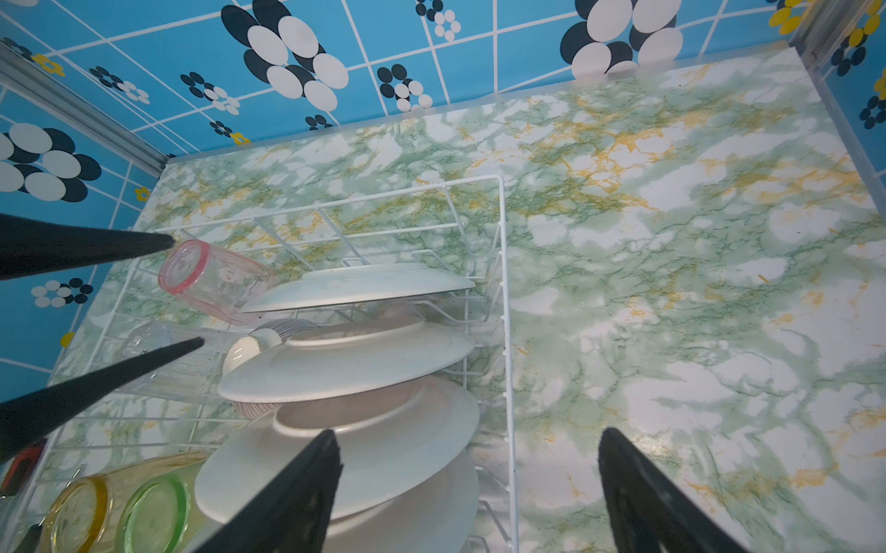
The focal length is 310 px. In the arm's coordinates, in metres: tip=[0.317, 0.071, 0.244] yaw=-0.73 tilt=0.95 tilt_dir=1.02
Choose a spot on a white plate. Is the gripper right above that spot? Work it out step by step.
White plate: at (404, 427)
Where the gripper would land: (509, 437)
Error right in the picture ≈ -0.068 m
Error up in the picture ≈ 0.006 m
Picture right, in the arm's axes = (cos(yaw), sin(yaw)) = (cos(-0.73), sin(-0.73)) = (0.745, -0.667)
Picture up, in the arm's axes = (-sin(yaw), cos(yaw)) = (0.667, 0.745)
Move = error right * picture right + error up * picture up = -0.068 * (0.745, -0.667) + 0.006 * (0.667, 0.745) = (-0.047, 0.050) m
New position = tip + move = (0.317, 0.071) + (-0.047, 0.050) = (0.270, 0.121) m
Length of the move = sqrt((-0.047)^2 + 0.050^2) = 0.069 m
Lined up (within 0.02 m)? 0.069 >= 0.02, so no
